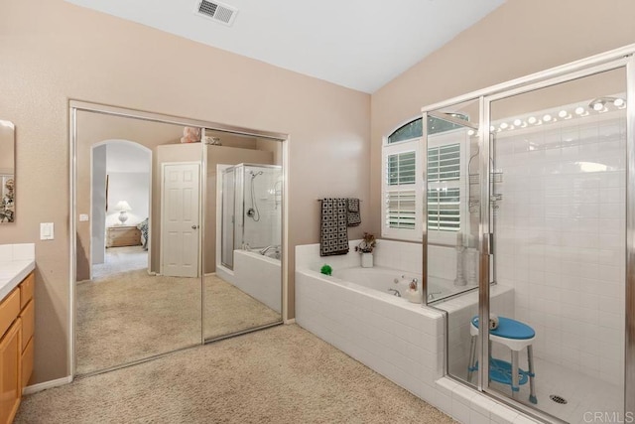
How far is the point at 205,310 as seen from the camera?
116 inches

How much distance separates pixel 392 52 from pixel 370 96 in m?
0.83

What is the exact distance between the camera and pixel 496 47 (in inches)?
110

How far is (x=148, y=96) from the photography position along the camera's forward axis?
8.37 feet

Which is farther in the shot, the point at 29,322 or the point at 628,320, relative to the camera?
the point at 29,322

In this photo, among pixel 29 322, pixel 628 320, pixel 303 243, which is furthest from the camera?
pixel 303 243

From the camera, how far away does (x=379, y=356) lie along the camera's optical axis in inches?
95.0

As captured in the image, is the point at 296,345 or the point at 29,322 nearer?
the point at 29,322

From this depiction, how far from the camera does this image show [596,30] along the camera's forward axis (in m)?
2.24

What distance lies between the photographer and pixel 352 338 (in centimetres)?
266

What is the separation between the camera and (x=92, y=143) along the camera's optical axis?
2406 mm

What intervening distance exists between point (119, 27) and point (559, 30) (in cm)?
339

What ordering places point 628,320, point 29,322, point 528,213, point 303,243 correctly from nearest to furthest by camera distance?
point 628,320
point 29,322
point 528,213
point 303,243

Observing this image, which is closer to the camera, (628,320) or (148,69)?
(628,320)

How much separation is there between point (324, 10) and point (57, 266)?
286 centimetres

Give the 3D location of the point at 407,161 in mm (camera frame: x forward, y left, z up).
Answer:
(3750, -1068, 602)

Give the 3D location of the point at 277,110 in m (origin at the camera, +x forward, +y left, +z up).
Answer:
(3.25, 0.41, 1.04)

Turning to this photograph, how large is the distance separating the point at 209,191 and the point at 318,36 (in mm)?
1756

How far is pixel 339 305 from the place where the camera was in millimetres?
2803

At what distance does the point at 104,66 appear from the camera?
238cm

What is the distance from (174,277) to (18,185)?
1.28m

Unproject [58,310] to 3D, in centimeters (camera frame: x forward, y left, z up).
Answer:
(227, 187, -71)

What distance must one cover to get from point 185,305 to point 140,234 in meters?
0.75
